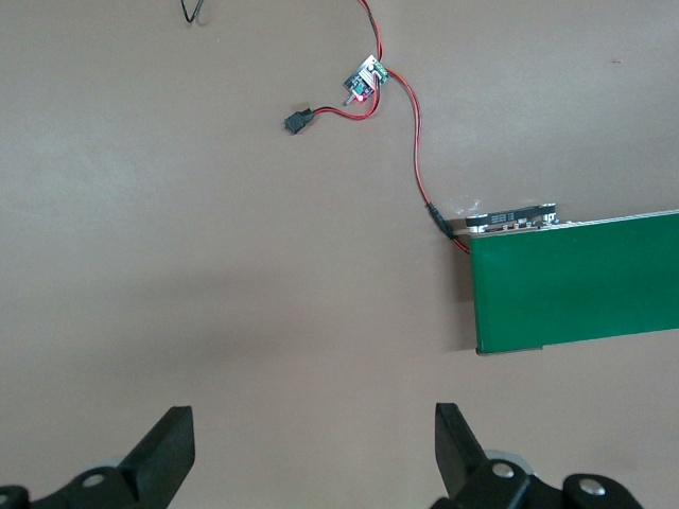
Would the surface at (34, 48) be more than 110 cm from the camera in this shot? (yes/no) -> no
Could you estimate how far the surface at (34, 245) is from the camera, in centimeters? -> About 56.6 cm.
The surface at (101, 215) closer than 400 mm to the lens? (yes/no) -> no
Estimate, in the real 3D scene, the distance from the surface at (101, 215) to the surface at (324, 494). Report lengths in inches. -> Roughly 20.7 in in a straight line.
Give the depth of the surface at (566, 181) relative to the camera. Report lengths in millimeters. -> The surface at (566, 181) sits about 553 mm away.
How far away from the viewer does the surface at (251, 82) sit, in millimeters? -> Maybe 531 mm.
